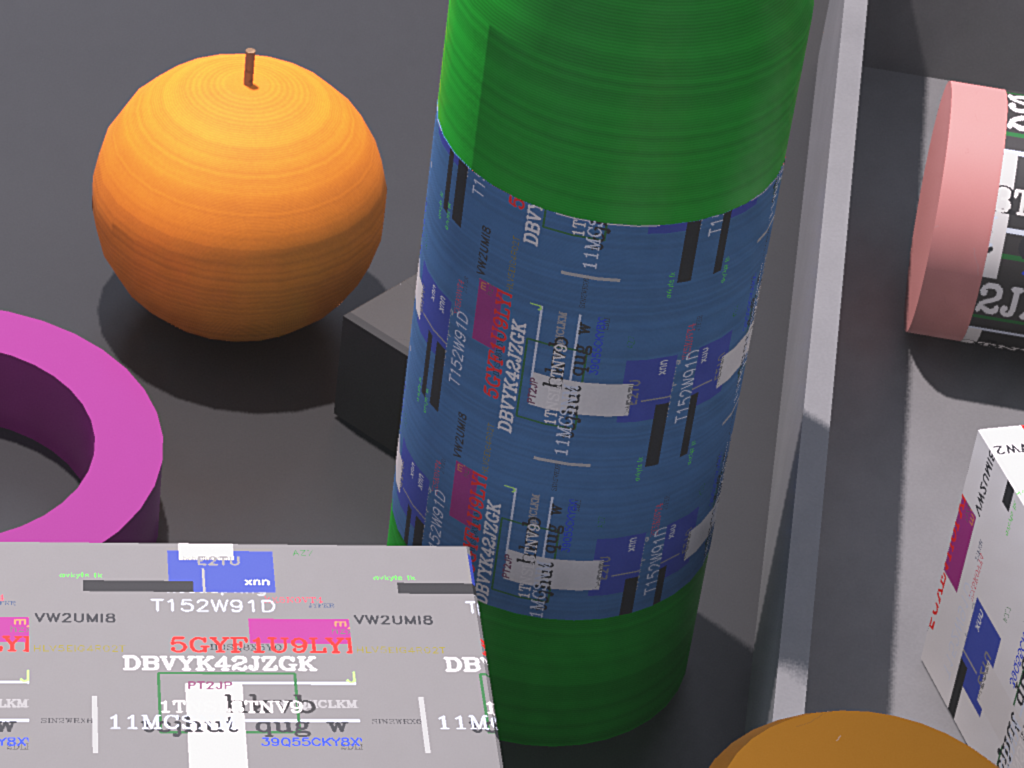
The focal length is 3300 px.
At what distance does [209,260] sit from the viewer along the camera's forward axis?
84.1 cm

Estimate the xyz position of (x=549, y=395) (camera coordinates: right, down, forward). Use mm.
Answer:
(8, 2, 712)

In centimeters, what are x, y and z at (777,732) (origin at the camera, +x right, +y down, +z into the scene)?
(4.9, 6.4, 60.8)

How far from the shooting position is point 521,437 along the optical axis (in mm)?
721

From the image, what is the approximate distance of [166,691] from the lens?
0.678 metres

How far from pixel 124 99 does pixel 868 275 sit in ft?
0.735

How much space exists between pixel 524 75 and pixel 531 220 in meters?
0.034

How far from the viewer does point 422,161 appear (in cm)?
96.2

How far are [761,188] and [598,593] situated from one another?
0.107 meters

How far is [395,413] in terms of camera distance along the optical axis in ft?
2.774

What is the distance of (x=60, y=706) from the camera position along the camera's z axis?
2.203 feet

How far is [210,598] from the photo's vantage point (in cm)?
70.2

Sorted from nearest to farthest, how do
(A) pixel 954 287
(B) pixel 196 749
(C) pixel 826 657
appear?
1. (B) pixel 196 749
2. (C) pixel 826 657
3. (A) pixel 954 287

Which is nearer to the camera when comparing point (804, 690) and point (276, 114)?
point (804, 690)

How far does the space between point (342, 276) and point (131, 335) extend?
6.4cm

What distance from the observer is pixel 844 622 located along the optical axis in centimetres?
81.7

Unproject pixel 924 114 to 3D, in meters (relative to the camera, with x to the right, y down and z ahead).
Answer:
(0.126, -0.082, 1.007)

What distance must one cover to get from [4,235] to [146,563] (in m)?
0.225

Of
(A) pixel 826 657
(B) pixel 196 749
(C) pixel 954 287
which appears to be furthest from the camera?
(C) pixel 954 287

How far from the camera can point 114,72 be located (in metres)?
0.981

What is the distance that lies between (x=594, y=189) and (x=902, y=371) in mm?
243

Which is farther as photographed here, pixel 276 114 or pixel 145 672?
pixel 276 114

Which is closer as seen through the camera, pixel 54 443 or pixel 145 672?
pixel 145 672
